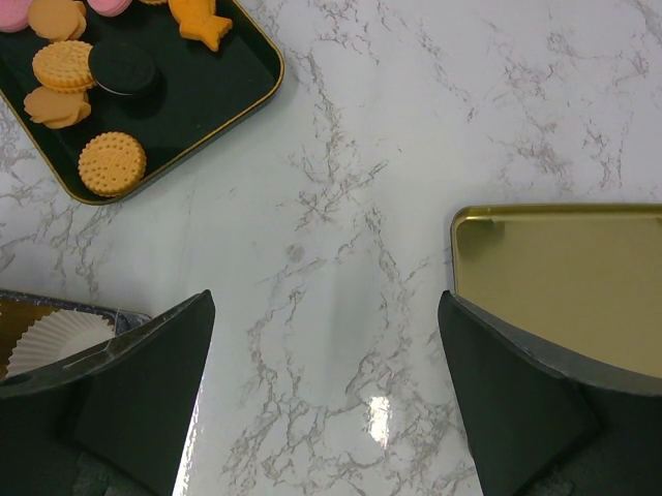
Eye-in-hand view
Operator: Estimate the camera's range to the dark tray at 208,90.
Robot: Maybe 31.4 cm.
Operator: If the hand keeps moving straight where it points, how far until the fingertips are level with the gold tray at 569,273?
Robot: 8.9 cm.
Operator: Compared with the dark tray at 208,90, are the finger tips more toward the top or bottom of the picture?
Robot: The finger tips are closer to the bottom edge than the dark tray at 208,90.
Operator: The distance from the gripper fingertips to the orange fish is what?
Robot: About 27.5 cm.
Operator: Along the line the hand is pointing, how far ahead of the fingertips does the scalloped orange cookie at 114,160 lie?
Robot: Something like 15.6 cm.
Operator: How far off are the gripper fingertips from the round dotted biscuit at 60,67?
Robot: My estimate: 28.8 cm.
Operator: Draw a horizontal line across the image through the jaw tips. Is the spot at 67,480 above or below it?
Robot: In the image, the spot at 67,480 is below the jaw tips.
